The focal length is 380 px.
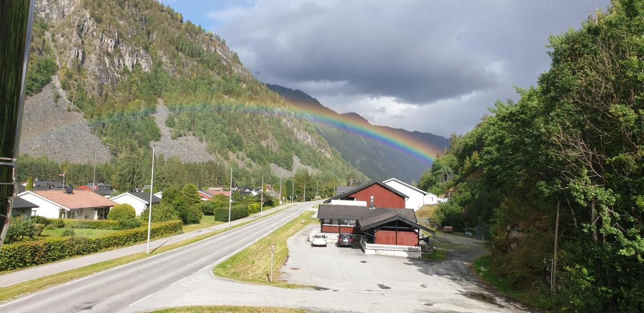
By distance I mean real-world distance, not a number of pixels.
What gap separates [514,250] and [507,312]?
872 cm

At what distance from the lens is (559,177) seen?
19.8m

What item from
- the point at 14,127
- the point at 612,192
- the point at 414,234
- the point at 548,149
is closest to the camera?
the point at 14,127

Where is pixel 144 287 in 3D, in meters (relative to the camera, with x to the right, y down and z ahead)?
(-10.11, 7.44, 21.41)

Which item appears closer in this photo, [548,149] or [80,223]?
[548,149]

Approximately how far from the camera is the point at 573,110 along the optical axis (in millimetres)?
17906

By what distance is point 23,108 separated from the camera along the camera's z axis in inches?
83.9

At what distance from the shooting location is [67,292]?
19.7 meters

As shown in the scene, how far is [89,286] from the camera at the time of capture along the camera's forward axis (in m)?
21.0

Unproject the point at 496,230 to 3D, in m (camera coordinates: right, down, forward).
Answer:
(14.04, 5.94, 30.25)

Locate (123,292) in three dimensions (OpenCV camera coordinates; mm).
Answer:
(-10559, 7240, 19984)

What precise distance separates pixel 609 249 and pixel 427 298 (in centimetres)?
932

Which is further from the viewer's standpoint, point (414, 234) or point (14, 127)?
point (414, 234)

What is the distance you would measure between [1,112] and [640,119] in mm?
19128

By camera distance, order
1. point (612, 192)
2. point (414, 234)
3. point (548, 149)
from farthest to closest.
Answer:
point (414, 234), point (548, 149), point (612, 192)

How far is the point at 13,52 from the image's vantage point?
7.14 feet

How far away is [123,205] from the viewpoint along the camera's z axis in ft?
191

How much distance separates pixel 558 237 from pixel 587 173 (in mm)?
6415

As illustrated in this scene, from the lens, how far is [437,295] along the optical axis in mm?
22281

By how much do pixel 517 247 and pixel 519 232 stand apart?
2351 millimetres

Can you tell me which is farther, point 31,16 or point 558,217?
point 558,217

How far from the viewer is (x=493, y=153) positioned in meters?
41.2

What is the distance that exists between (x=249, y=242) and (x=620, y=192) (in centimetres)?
3425
